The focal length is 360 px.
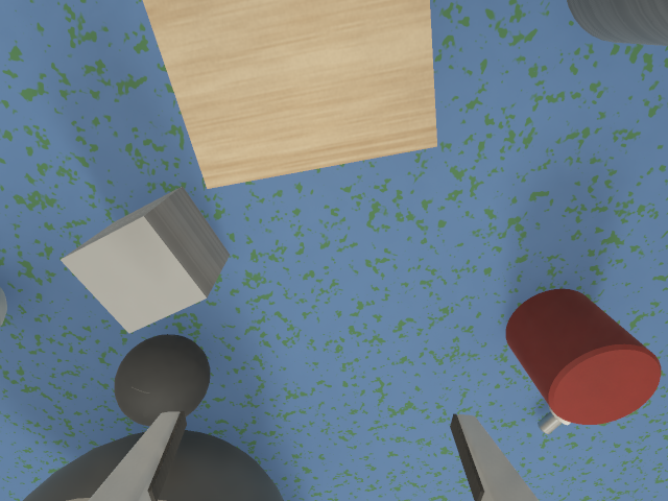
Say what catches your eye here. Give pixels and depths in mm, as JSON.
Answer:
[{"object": "cube", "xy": [151, 261], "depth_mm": 133}, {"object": "block", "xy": [297, 81], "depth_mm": 81}, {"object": "cylinder", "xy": [581, 358], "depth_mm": 149}, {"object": "ball", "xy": [162, 378], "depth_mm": 161}]

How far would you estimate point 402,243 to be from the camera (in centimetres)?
17.4

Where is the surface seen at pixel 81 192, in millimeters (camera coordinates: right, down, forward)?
(-111, -25, 160)

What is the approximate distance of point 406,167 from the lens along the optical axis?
158 millimetres

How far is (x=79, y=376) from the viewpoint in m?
0.206

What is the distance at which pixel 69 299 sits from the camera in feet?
0.602

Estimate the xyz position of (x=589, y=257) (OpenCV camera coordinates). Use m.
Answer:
(0.126, 0.003, 0.179)

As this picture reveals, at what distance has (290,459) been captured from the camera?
24.1 centimetres

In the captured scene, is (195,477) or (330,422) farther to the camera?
(330,422)

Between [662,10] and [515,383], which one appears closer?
[662,10]

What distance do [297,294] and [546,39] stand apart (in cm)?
15.0

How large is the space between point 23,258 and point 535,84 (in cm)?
24.1

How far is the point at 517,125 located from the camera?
0.496ft

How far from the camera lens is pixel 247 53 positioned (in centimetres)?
7.8

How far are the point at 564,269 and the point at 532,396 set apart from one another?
0.287 feet

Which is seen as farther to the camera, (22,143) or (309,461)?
(309,461)

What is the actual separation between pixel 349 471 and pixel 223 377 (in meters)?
0.114

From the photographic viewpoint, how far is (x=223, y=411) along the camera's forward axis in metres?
0.221
